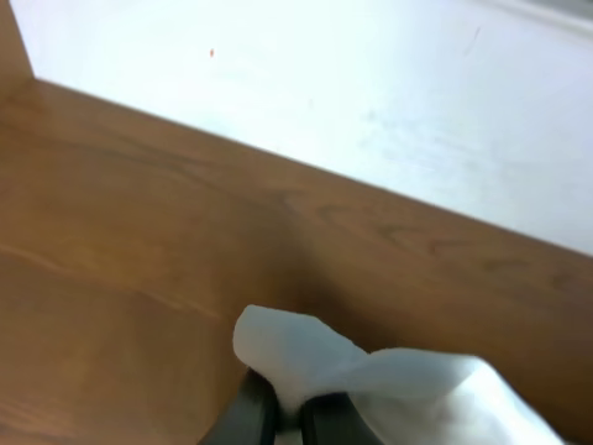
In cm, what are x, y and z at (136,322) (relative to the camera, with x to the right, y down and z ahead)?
(-21.5, 13.3, 52.9)

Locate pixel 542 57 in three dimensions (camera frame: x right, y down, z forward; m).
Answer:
(0.330, -0.221, 0.546)

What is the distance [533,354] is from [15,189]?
0.849m

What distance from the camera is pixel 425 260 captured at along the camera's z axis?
700mm

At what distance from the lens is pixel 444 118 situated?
0.644 m

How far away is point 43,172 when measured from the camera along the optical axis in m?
0.633

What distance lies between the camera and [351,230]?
0.703m

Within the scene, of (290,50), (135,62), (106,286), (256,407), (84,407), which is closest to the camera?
(256,407)

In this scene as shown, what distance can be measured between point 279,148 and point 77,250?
0.393 metres

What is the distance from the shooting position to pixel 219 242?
0.630m

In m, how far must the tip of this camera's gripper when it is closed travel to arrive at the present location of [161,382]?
0.462

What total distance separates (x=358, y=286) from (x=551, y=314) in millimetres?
343

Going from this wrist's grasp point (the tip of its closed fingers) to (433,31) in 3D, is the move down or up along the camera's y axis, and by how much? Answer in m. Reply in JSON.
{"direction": "up", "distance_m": 0.294}

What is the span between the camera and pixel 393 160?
0.730 meters

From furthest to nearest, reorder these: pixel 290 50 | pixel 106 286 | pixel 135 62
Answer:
1. pixel 135 62
2. pixel 290 50
3. pixel 106 286

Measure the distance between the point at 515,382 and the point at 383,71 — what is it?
1.651 feet

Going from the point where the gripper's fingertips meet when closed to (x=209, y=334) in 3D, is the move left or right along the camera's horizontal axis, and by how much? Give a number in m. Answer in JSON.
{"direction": "left", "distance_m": 0.114}

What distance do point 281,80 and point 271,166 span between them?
0.160 meters

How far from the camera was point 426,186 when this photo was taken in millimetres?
759

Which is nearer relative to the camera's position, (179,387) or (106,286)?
(179,387)

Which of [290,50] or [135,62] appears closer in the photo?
[290,50]

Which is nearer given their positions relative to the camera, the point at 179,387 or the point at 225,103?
the point at 179,387

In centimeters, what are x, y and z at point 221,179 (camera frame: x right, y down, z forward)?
(-13.3, -7.5, 70.5)

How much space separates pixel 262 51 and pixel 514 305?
588 millimetres

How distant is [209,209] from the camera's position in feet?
2.175

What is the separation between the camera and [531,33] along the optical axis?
528 mm

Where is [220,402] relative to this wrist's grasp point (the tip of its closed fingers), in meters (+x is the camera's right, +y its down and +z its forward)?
(-0.090, 0.190, 0.400)
